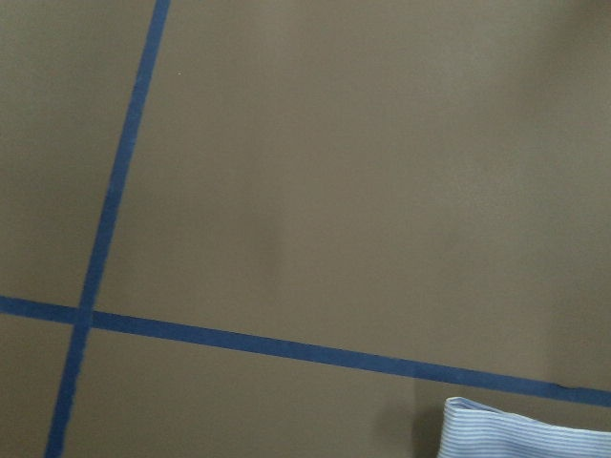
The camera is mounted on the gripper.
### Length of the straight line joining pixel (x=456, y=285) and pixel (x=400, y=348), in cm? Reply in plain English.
The Euclidean distance from pixel (x=456, y=285) to pixel (x=400, y=348) measures 5.6 cm.

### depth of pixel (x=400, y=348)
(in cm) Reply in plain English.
The distance from the camera to pixel (x=400, y=348) is 28.0 cm.

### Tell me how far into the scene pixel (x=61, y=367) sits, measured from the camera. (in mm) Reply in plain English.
Pixel (x=61, y=367) lies at roughly 261 mm from the camera.

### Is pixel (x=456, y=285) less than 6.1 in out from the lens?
Nope.

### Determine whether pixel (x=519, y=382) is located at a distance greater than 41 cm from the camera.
Nope.

